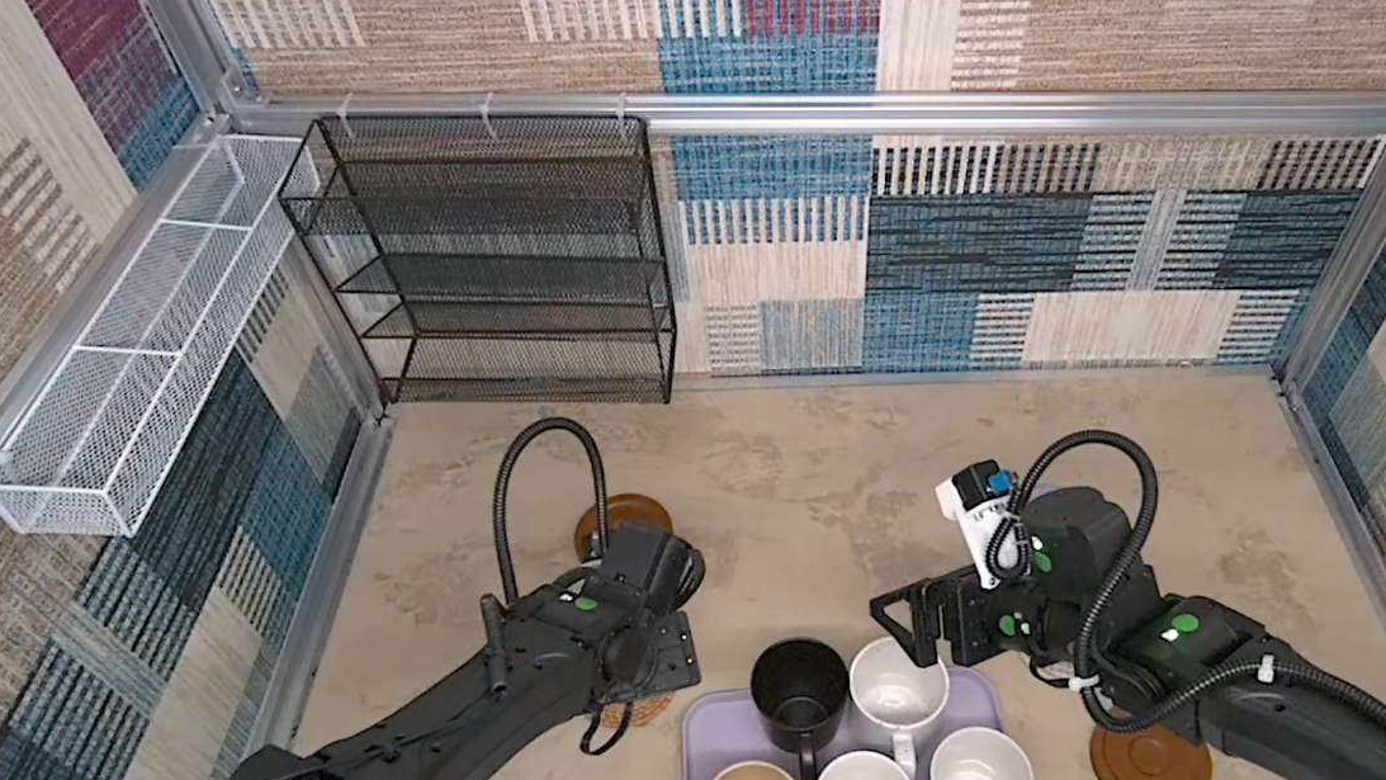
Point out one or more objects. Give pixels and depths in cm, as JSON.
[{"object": "black mug", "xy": [800, 694], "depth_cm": 93.1}, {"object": "white wire mesh basket", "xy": [89, 450], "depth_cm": 71.4}, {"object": "white mug lilac handle", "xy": [980, 779], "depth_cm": 88.1}, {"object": "black wire mesh shelf", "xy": [473, 258], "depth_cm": 112.1}]
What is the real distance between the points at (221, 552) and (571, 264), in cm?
47.9
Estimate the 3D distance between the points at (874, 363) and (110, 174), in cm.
81.8
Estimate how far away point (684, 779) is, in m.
0.891
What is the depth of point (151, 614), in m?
0.843
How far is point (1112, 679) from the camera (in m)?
0.605
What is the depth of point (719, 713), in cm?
93.6
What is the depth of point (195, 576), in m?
0.903
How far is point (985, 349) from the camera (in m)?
1.243
